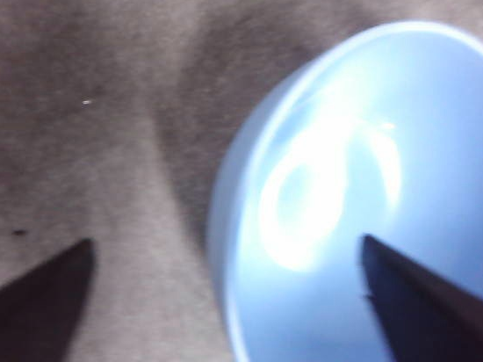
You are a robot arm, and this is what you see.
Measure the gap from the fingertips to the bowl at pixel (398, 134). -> About 3.7 in
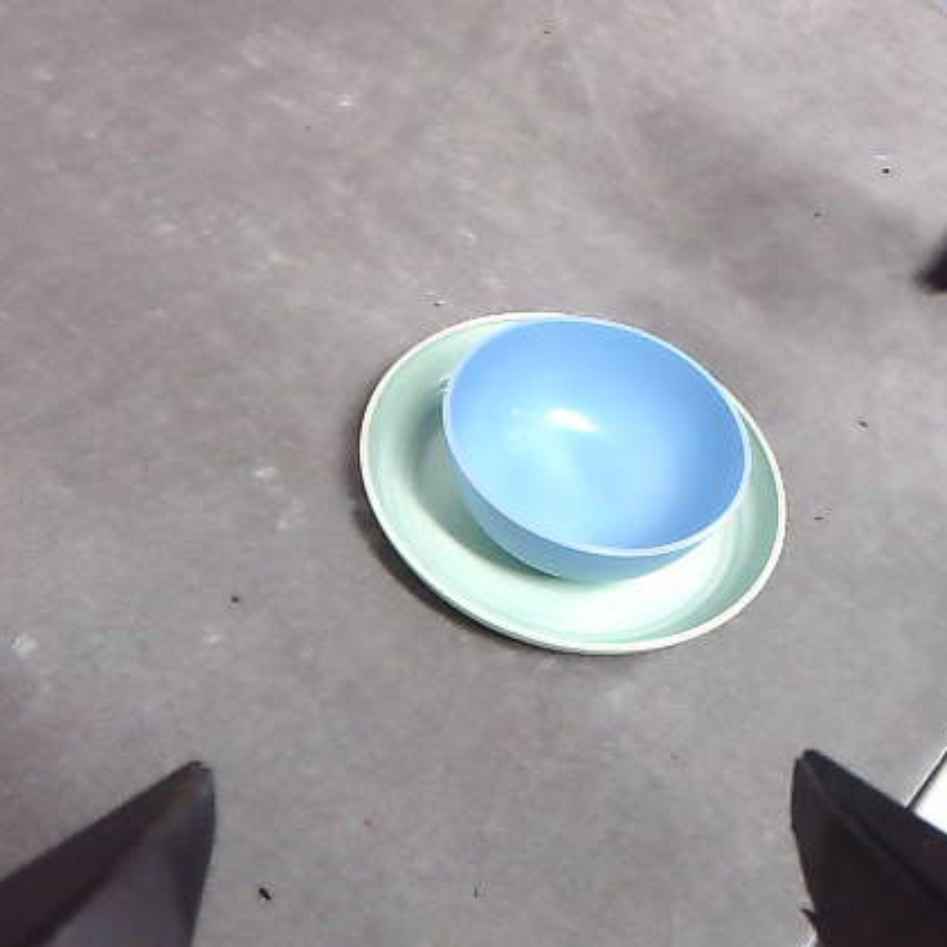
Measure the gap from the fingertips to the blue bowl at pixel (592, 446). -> About 15.4 in
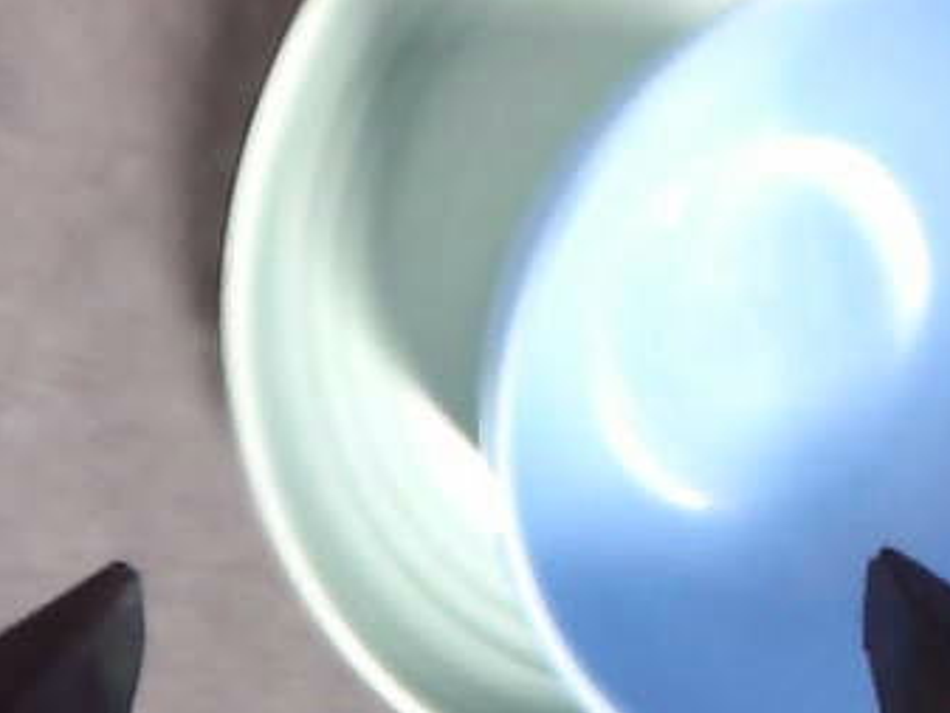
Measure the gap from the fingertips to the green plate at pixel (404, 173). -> About 4.4 in
